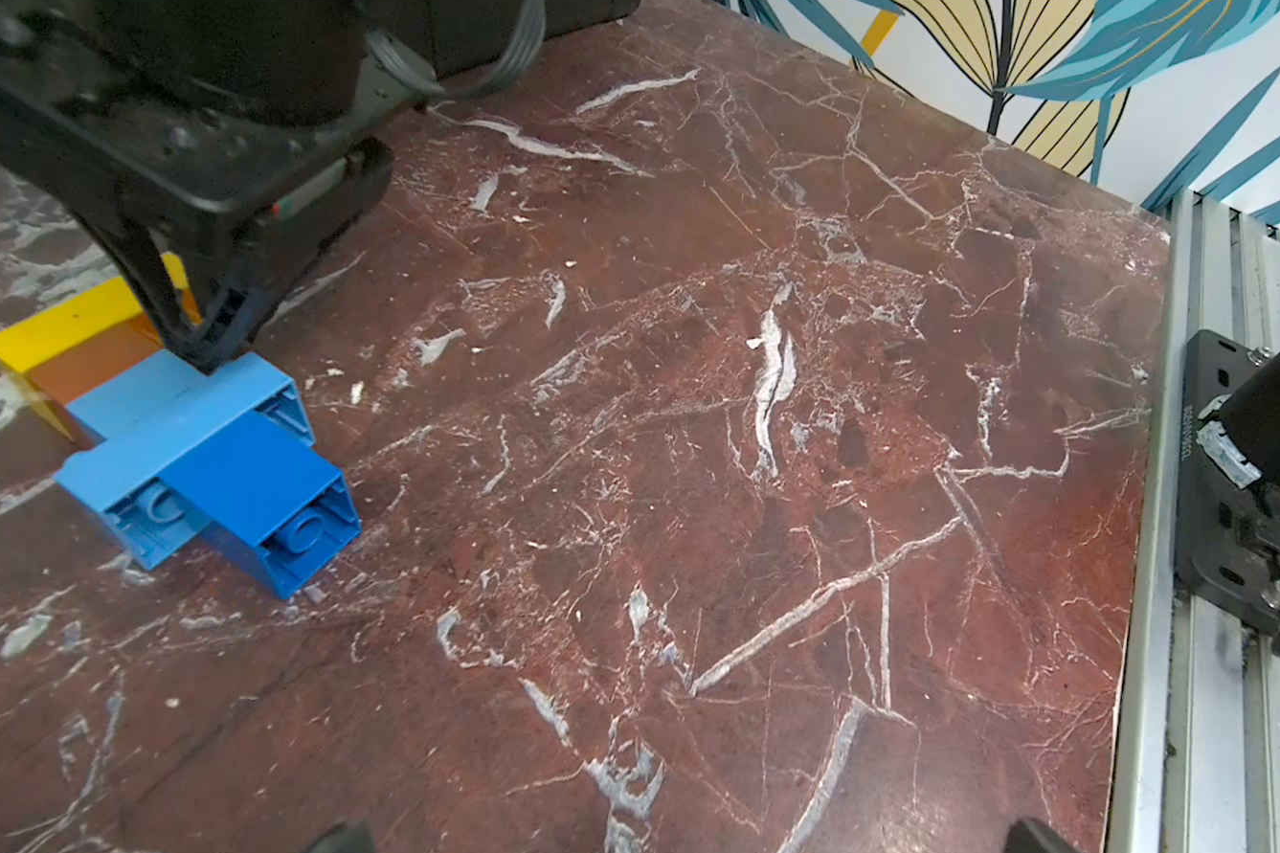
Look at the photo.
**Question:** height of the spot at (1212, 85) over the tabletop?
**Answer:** 2.6 inches.

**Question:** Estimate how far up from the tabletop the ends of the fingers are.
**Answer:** 4.0 inches.

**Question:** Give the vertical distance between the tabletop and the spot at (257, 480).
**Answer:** 1.3 inches.

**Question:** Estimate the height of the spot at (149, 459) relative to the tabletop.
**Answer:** 1.3 inches.

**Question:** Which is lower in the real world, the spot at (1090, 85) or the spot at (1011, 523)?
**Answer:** The spot at (1011, 523).

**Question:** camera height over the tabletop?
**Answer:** 8.1 inches.

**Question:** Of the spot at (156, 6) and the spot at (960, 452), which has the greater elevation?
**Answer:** The spot at (156, 6).

